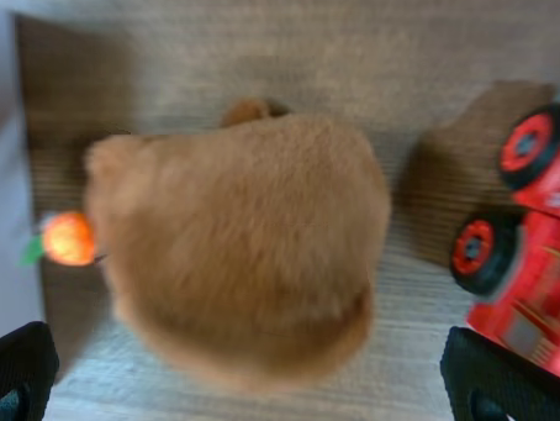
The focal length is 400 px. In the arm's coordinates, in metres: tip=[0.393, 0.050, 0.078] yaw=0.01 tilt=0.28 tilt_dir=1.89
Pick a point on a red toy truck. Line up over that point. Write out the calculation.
Red toy truck: pixel (549, 264)
Going straight down, the gripper lands at: (248, 339)
Offset right in the image ≈ 0.092 m
Offset up in the image ≈ 0.009 m
Image right, in the arm's axes = (cos(yaw), sin(yaw)) = (cos(0.01), sin(0.01)) = (1.000, 0.010)
Image up, in the arm's axes = (-sin(yaw), cos(yaw)) = (-0.010, 1.000)
Move = offset right * image right + offset up * image up = 0.092 * (1.000, 0.010) + 0.009 * (-0.010, 1.000) = (0.092, 0.010) m
New position = tip + move = (0.393, 0.050) + (0.092, 0.010) = (0.485, 0.060) m
Length of the move = sqrt(0.092^2 + 0.010^2) = 0.093 m
Already lined up (within 0.02 m)? 0.093 >= 0.02, so no
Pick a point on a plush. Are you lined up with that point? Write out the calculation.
Plush: pixel (239, 210)
Going straight down, the gripper lands at: (248, 339)
Offset right in the image ≈ -0.003 m
Offset up in the image ≈ 0.030 m
Image right, in the arm's axes = (cos(yaw), sin(yaw)) = (cos(0.01), sin(0.01)) = (1.000, 0.010)
Image up, in the arm's axes = (-sin(yaw), cos(yaw)) = (-0.010, 1.000)
Move = offset right * image right + offset up * image up = -0.003 * (1.000, 0.010) + 0.030 * (-0.010, 1.000) = (-0.003, 0.030) m
New position = tip + move = (0.393, 0.050) + (-0.003, 0.030) = (0.390, 0.080) m
Length of the move = sqrt((-0.003)^2 + 0.030^2) = 0.030 m
Lined up (within 0.02 m)? 0.030 >= 0.02, so no
